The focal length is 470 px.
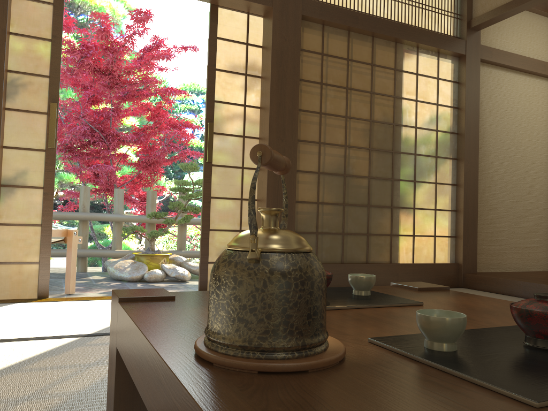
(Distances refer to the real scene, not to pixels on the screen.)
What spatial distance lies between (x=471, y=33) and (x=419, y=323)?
4.60m

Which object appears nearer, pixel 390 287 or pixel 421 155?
pixel 390 287

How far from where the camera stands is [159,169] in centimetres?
703

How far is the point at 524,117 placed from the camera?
499 centimetres

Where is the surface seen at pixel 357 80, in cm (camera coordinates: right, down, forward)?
(73, -109, 413)

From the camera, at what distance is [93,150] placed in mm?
6293

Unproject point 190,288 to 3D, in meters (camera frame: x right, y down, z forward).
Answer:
(-0.80, 0.80, 4.54)

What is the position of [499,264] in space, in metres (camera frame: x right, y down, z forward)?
(2.27, 0.59, 4.78)

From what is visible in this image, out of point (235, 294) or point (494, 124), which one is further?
point (494, 124)

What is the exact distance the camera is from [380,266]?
412cm

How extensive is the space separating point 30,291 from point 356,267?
2.47 meters

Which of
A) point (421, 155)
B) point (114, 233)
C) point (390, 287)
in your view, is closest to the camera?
point (390, 287)

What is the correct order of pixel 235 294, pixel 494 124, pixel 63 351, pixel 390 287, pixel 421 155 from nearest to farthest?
pixel 235 294 < pixel 390 287 < pixel 63 351 < pixel 421 155 < pixel 494 124

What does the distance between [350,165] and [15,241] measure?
2.61m

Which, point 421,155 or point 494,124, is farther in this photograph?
point 494,124

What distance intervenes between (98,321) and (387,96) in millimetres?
3073

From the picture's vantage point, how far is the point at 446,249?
451 centimetres

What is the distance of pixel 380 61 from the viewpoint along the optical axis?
424cm

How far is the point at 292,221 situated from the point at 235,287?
3.11m

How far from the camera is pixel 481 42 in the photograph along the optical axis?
187 inches

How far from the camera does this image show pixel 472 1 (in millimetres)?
4606

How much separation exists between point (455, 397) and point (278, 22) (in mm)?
3586

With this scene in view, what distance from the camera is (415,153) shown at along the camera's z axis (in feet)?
14.4
